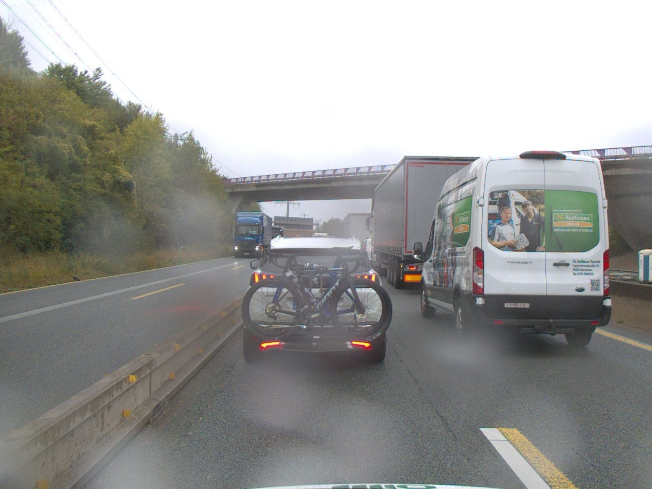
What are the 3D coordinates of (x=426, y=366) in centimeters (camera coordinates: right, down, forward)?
(125, 145, 819)

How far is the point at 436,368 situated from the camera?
7938mm

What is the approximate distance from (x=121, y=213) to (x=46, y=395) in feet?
98.8

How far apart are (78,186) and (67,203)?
2.07 metres

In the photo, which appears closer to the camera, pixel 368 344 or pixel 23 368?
pixel 368 344

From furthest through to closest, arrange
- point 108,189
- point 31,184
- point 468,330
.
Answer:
point 108,189
point 31,184
point 468,330

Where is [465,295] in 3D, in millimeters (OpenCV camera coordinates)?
(2148, 745, 10083)

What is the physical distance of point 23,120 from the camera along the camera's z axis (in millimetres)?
35563

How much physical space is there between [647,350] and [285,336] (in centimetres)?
527

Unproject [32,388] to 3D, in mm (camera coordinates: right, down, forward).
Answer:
(-3024, 1417, 6904)

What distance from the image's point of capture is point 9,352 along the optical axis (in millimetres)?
8992

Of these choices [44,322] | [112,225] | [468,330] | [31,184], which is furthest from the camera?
[112,225]

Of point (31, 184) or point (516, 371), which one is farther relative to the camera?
point (31, 184)

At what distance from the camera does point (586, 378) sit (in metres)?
7.53

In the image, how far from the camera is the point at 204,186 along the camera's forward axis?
73.3m

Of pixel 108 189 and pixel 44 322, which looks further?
pixel 108 189

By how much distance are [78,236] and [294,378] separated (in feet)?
95.6

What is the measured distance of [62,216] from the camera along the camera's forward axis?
30.9 m

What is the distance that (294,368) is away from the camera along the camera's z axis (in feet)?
23.0

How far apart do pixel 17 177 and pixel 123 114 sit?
4270 cm

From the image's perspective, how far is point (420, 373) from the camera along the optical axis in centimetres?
705

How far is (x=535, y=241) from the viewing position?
352 inches

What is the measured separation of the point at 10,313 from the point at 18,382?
6820 millimetres
